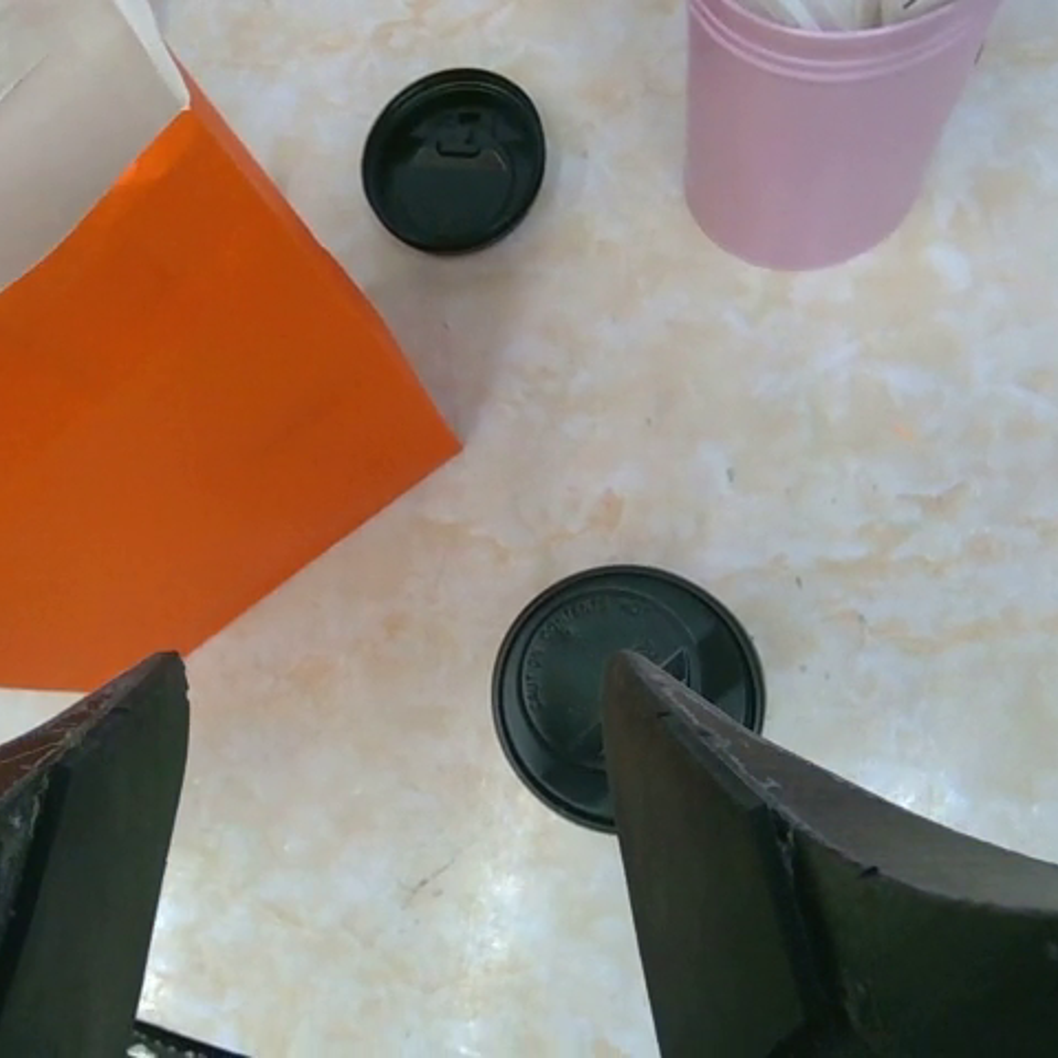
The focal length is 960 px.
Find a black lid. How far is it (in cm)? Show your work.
Location: (455, 155)
Endpoints: (387, 229), (523, 93)
Apparent size = √((523 - 387)² + (229 - 93)²) = 192 px
True size ≈ 9.3 cm
Distance = focal length · true size / apparent size = 960 · 9.3 / 192 = 46.5 cm
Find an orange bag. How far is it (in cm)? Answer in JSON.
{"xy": [155, 428], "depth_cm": 29.4}
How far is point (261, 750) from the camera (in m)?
0.464
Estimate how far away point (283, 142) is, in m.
0.529
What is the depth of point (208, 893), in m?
0.457
